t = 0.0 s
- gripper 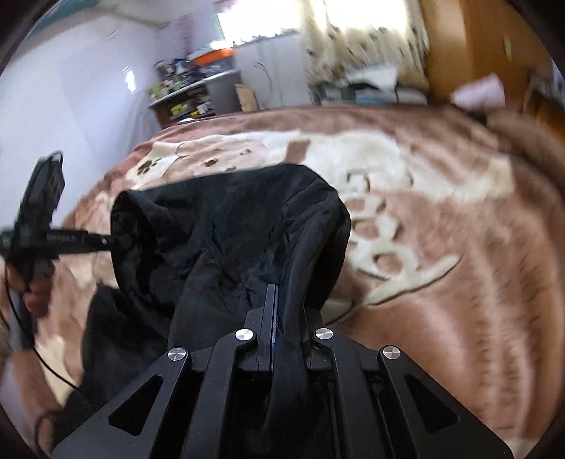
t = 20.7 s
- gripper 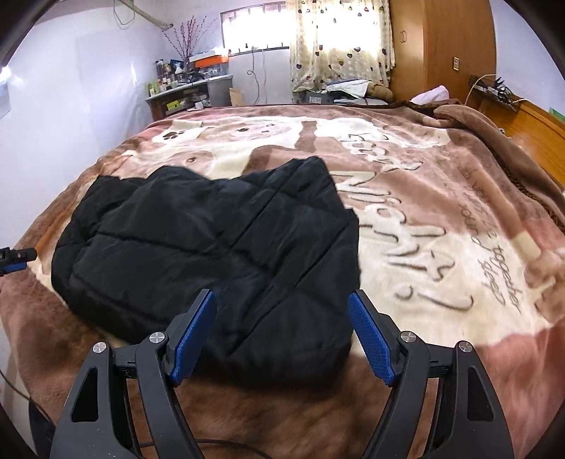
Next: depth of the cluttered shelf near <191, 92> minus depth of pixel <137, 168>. Approx. 91.3cm.
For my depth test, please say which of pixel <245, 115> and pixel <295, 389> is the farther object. Pixel <245, 115>.
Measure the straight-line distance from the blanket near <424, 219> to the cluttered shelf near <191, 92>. Approx. 206.9cm.
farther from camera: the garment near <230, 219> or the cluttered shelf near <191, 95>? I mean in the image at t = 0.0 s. The cluttered shelf.
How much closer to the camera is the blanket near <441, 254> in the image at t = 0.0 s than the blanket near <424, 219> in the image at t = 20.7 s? 9.4cm.
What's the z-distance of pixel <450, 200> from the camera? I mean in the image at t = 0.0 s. Approx. 33.3cm.
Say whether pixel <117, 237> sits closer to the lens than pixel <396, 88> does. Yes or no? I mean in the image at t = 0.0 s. Yes.
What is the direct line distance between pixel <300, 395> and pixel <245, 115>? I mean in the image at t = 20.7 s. Approx. 112.1cm.
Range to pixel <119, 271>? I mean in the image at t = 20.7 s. Approx. 19.4cm.
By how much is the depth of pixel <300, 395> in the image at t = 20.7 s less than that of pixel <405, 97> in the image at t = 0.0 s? 73.3cm.
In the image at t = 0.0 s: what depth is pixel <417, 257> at Approx. 27.5cm.
